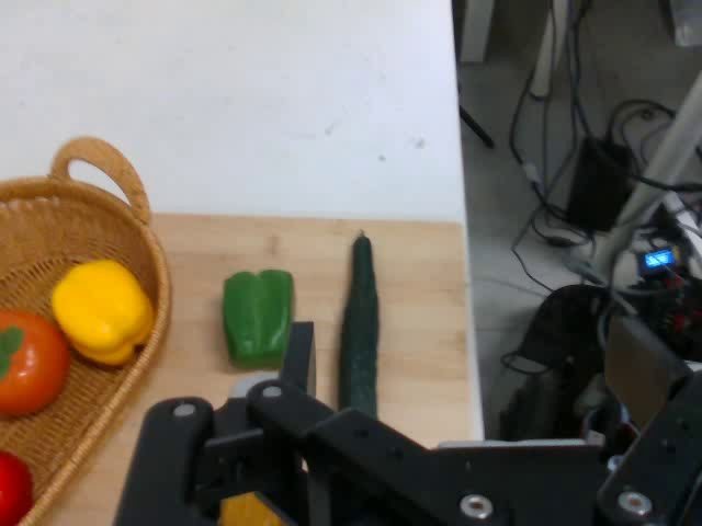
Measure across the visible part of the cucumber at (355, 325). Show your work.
Physical span ≈ 3.3 cm
Edge pixels: (342, 325), (379, 326)
Span in the image = sqrt((379 - 342)^2 + (326 - 325)^2) = 37 px
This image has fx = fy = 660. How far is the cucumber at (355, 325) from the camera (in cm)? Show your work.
Distance from the camera = focal length * physical span / span in the image = 660 * 3.3 / 37 = 58.9 cm
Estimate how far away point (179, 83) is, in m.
0.770
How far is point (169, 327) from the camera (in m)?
0.585
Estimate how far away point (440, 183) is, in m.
0.693
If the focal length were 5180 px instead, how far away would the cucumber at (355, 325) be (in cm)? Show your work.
Distance from the camera = focal length * physical span / span in the image = 5180 * 3.3 / 37 = 462.0 cm
